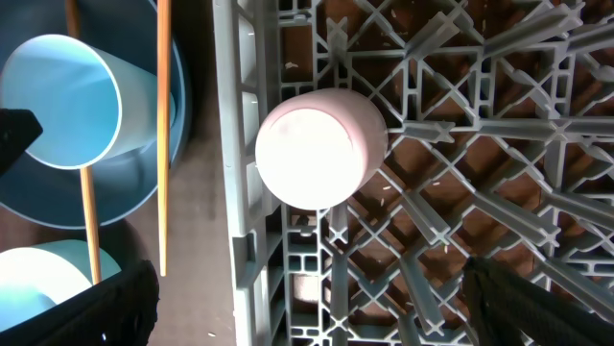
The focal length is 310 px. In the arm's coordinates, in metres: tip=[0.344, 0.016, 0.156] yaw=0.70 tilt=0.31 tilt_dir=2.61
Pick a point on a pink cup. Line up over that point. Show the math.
Pink cup: pixel (319, 147)
Going straight down, the gripper lands at: (326, 187)
Offset right in the image ≈ 0.000 m
Offset up in the image ≈ 0.039 m
Image right, in the arm's axes = (cos(yaw), sin(yaw)) = (cos(0.70), sin(0.70)) = (0.765, 0.644)
Image up, in the arm's axes = (-sin(yaw), cos(yaw)) = (-0.644, 0.765)
Move = offset right * image right + offset up * image up = 0.000 * (0.765, 0.644) + 0.039 * (-0.644, 0.765) = (-0.025, 0.030) m
New position = tip + move = (0.344, 0.016) + (-0.025, 0.030) = (0.319, 0.046) m
Length of the move = sqrt((-0.025)^2 + 0.030^2) = 0.039 m
Lined up already (within 0.02 m)? 0.039 >= 0.02, so no
